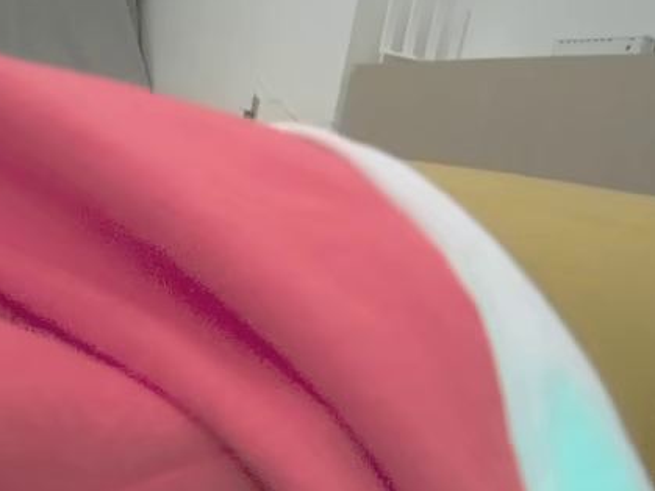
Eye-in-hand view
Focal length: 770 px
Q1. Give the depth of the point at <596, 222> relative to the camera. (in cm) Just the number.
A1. 103.7

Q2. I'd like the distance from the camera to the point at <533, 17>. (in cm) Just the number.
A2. 206.1

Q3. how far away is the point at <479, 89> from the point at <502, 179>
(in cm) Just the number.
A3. 46.8

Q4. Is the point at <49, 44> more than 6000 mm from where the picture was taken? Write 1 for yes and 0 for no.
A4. 0

